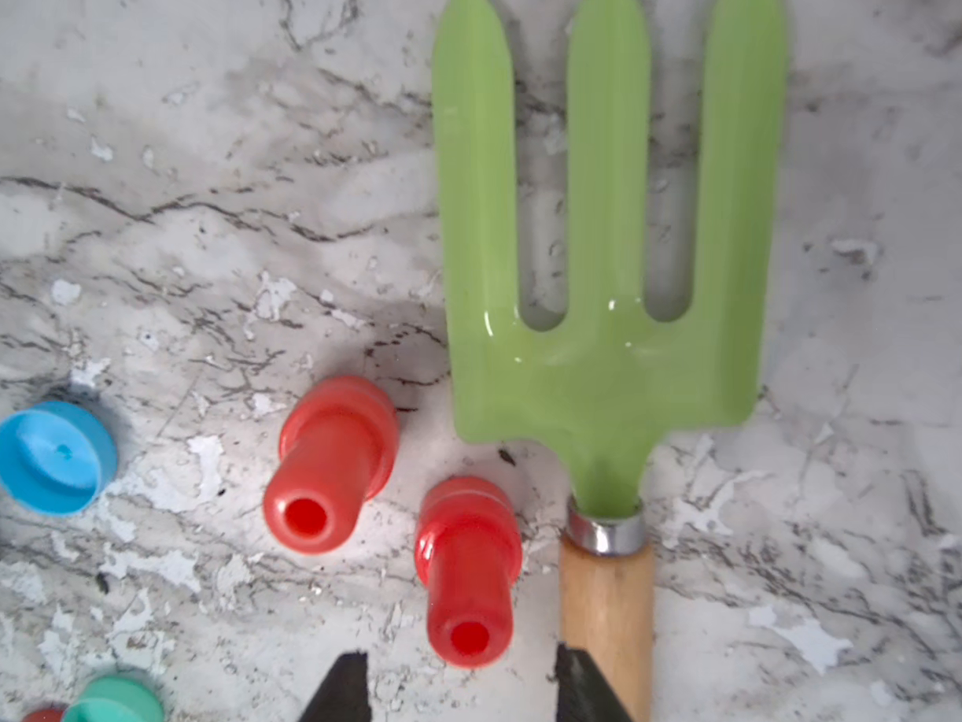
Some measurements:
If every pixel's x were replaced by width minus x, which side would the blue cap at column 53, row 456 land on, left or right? Right.
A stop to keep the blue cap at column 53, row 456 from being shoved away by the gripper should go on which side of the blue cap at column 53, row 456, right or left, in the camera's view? Left.
